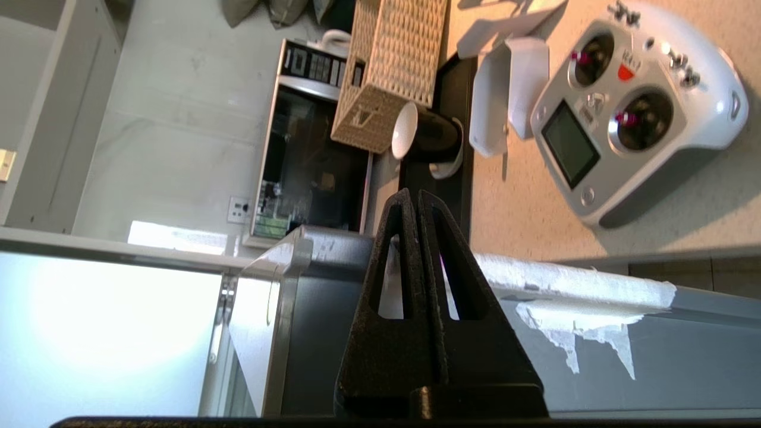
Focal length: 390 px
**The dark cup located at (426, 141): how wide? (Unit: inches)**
3.2 in

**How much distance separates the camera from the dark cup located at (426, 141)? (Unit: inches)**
The depth is 23.8 in.

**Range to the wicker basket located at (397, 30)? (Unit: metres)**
It's about 0.718 m away.

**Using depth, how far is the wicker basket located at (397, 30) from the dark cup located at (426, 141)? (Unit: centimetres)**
Around 25.9 cm.

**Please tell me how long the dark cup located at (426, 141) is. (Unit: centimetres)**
11.4 cm or so.

